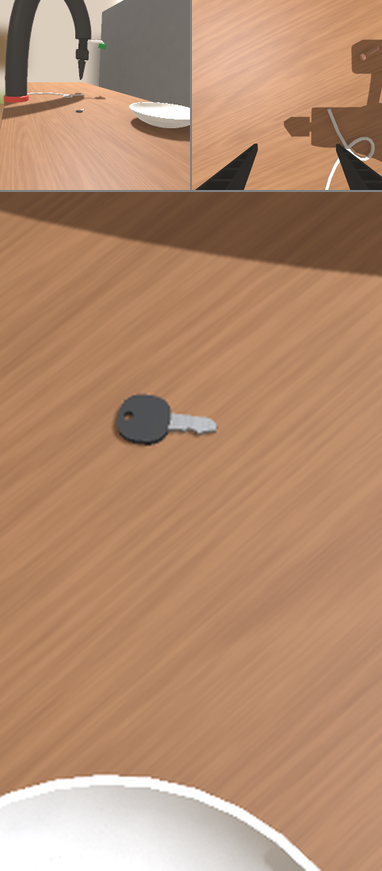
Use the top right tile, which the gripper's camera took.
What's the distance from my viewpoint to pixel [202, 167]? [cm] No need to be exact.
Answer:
27
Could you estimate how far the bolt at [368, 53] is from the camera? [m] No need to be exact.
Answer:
0.20
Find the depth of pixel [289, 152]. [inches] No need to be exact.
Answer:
10
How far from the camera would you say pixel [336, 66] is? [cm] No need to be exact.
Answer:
22
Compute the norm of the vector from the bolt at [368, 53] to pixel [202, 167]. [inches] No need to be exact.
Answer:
13
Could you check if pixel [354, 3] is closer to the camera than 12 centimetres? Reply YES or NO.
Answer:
NO.
